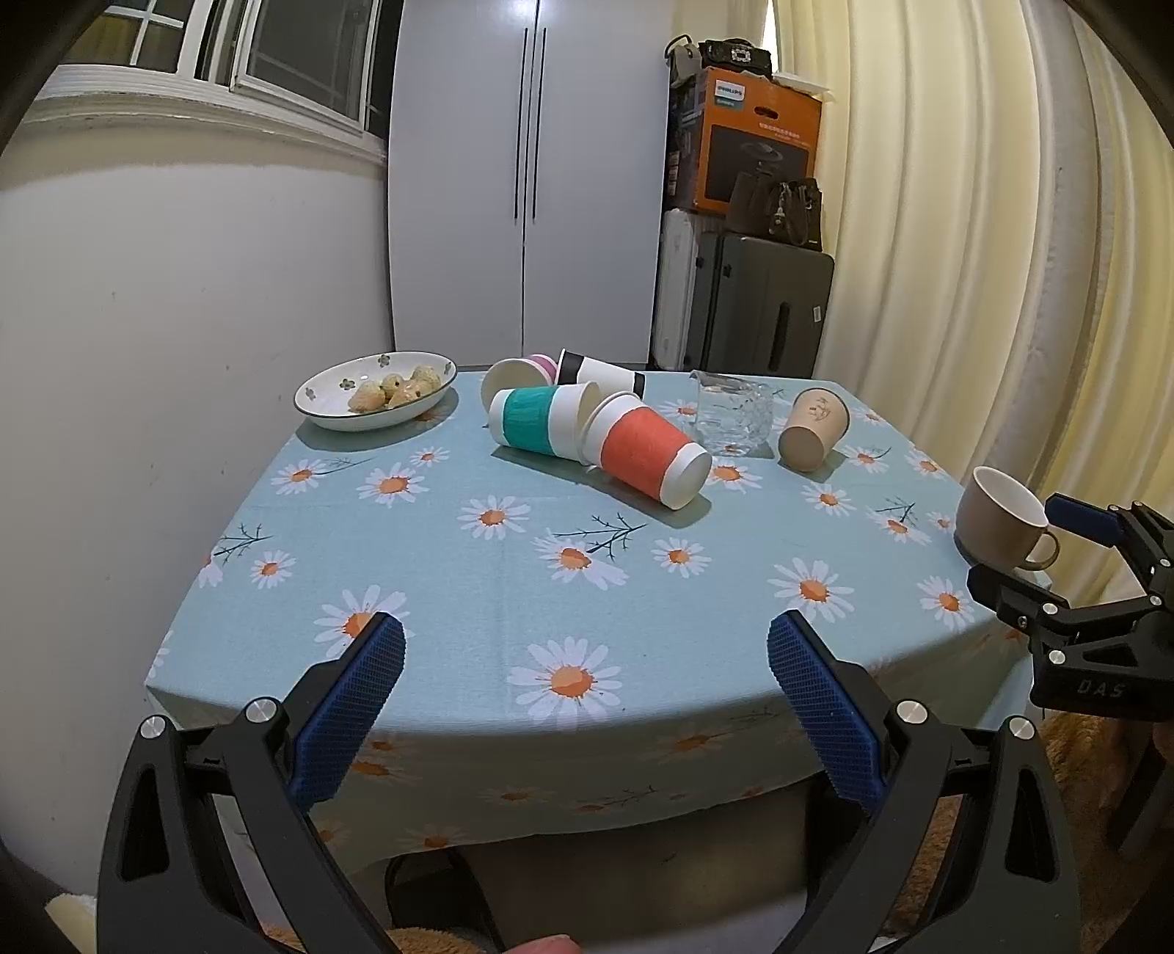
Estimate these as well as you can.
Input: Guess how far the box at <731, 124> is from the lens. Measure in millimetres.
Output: ~1023 mm
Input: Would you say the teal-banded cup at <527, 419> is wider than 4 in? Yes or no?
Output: no
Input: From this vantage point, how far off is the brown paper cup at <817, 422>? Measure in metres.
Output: ~0.407 m
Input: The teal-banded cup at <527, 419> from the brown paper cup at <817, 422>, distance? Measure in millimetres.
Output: ~280 mm
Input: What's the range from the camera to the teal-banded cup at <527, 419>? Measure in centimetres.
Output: ~38.8 cm
